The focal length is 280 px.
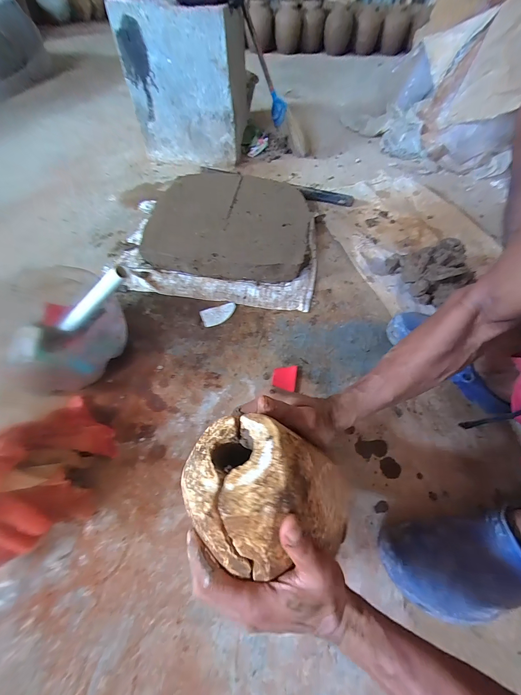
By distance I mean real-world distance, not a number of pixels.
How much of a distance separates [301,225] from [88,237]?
61.6 centimetres

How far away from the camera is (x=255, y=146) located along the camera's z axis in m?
1.137

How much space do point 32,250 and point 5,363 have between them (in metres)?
0.378

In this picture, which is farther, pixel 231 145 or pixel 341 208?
pixel 231 145

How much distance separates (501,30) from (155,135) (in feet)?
3.762

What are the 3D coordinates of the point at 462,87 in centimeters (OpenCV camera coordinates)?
(69.0, -88.9, 97.0)

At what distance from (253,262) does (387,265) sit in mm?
359

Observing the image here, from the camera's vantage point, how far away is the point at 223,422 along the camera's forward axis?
11.04 inches

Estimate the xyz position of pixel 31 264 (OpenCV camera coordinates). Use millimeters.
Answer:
(-598, -217, 741)

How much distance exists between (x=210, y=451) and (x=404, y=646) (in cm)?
22.3

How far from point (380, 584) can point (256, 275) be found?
607 mm

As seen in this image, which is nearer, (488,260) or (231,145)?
(488,260)

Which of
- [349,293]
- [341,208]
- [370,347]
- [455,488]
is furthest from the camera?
[341,208]

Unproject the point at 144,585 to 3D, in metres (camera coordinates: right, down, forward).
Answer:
(-0.155, 0.317, 0.378)

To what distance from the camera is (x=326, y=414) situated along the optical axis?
0.329 meters

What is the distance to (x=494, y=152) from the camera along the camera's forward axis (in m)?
1.007

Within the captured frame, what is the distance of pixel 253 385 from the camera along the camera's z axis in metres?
0.552

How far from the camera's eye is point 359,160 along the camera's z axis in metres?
1.110

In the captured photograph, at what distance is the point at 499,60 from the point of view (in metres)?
0.900

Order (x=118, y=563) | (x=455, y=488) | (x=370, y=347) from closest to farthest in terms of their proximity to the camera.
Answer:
1. (x=118, y=563)
2. (x=455, y=488)
3. (x=370, y=347)

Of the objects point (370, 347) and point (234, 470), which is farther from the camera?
point (370, 347)

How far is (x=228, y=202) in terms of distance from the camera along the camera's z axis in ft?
2.475

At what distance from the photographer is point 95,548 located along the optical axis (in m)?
0.400
